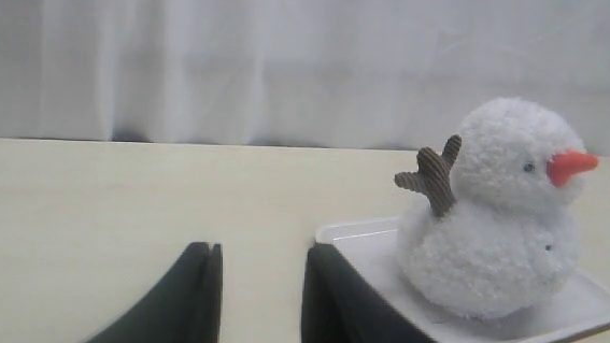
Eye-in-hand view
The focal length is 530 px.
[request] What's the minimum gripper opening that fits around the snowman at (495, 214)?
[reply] 171 mm.
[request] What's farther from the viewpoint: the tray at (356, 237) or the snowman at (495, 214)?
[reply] The tray.
